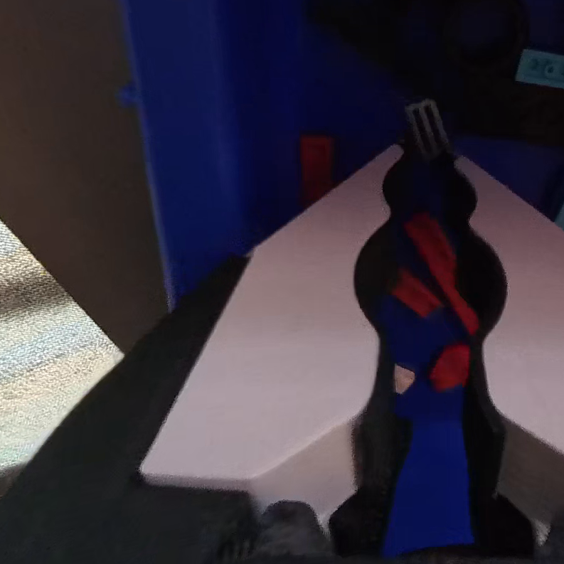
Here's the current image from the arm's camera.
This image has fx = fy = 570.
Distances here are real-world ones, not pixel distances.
how far between point 181,333 and point 358,537
Reply in plain English. Answer: Straight-line distance, point 181,333 to point 358,537: 10.8 centimeters.
From the camera, how far is point 151,66? Reply in plain English. Answer: Judging by eye, point 151,66 is 10.1 centimeters from the camera.
Less than 40 centimeters between the lens and point 16,97? Write 1 for yes and 0 for no. Answer: 1
